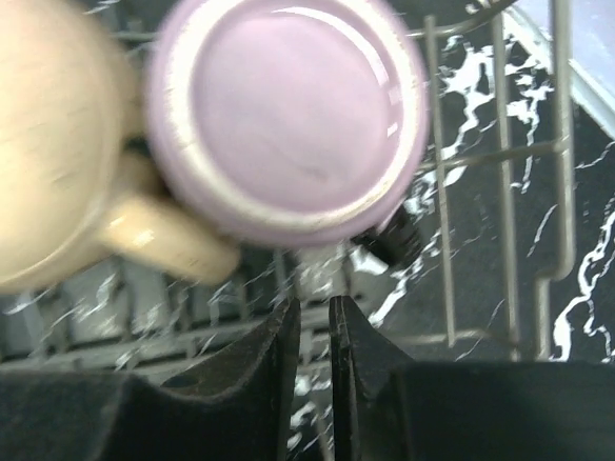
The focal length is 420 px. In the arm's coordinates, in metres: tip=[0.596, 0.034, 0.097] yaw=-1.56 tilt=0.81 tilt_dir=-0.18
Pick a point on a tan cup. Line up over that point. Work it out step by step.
Tan cup: pixel (82, 199)
Going straight down, the gripper lands at: (290, 276)
Gap right in the image ≈ -0.069 m
Gap up in the image ≈ 0.035 m
Image right, in the arm's axes = (cos(yaw), sin(yaw)) = (cos(-1.56), sin(-1.56)) = (0.011, -1.000)
Image up, in the arm's axes = (-sin(yaw), cos(yaw)) = (1.000, 0.011)
Move = gap right · image right + gap up · image up = -0.069 · (0.011, -1.000) + 0.035 · (1.000, 0.011) = (0.034, 0.069) m
New position = tip + move = (0.596, 0.034) + (0.034, 0.069) = (0.630, 0.103) m
Length of the move = √(0.034² + 0.069²) = 0.077 m
Already lined up (within 0.02 m)? 0.077 ≥ 0.02, so no
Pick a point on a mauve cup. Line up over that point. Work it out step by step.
Mauve cup: pixel (289, 104)
Going straight down, the gripper lands at: (290, 276)
Gap right in the image ≈ -0.012 m
Gap up in the image ≈ 0.062 m
Image right, in the arm's axes = (cos(yaw), sin(yaw)) = (cos(-1.56), sin(-1.56)) = (0.011, -1.000)
Image up, in the arm's axes = (-sin(yaw), cos(yaw)) = (1.000, 0.011)
Move = gap right · image right + gap up · image up = -0.012 · (0.011, -1.000) + 0.062 · (1.000, 0.011) = (0.062, 0.013) m
New position = tip + move = (0.596, 0.034) + (0.062, 0.013) = (0.658, 0.047) m
Length of the move = √(0.062² + 0.013²) = 0.063 m
Already lined up (within 0.02 m)? 0.063 ≥ 0.02, so no
